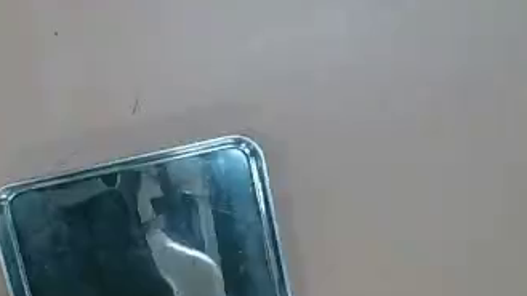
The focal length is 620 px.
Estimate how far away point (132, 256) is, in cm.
60.0
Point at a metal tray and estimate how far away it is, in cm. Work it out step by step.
Location: (141, 260)
Edge pixels: (9, 287), (277, 232)
Apparent span = √((277 - 9)² + (287 - 232)²) = 274 px
Physical span ≈ 26.6 cm
Distance from the camera = focal length × physical span / apparent span = 620 × 26.6 / 274 = 60.2 cm
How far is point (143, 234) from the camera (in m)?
0.597
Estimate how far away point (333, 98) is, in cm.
58.8
